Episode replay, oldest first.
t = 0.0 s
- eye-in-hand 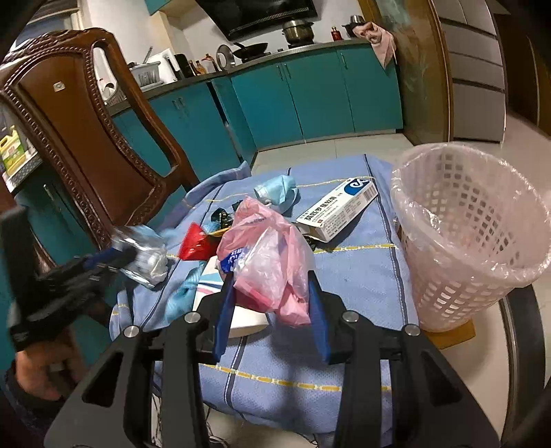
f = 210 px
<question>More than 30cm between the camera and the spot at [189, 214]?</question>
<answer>Yes</answer>
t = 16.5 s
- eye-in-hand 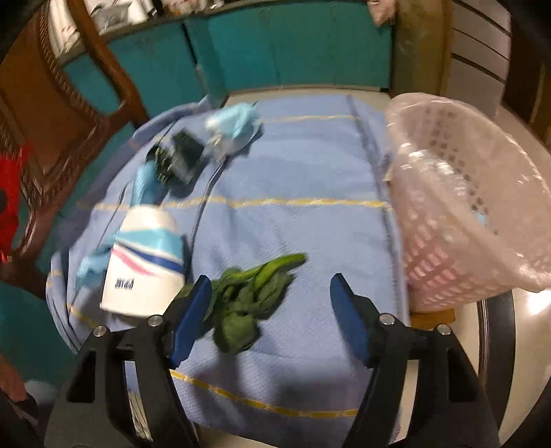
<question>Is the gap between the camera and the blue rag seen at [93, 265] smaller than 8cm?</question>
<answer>No</answer>
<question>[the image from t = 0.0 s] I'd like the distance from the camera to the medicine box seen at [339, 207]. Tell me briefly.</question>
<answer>The camera is 25.2cm from the medicine box seen at [339, 207].</answer>
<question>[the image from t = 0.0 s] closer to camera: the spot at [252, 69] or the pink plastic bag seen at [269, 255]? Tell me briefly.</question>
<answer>Looks like the pink plastic bag seen at [269, 255].</answer>
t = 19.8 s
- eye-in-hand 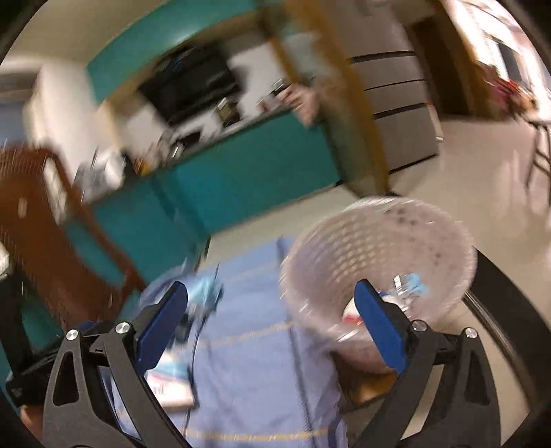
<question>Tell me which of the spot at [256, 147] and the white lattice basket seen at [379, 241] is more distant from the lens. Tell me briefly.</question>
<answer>The spot at [256, 147] lies farther out.</answer>
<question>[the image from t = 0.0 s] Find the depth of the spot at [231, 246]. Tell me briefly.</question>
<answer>I'd estimate 12.6cm.</answer>
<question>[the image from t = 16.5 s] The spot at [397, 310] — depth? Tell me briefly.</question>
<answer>11.3cm or so.</answer>
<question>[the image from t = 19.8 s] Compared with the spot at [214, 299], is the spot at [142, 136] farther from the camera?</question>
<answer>Yes</answer>
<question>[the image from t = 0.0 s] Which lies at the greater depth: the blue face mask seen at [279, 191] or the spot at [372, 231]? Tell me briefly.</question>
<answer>The blue face mask seen at [279, 191], I'd say.</answer>
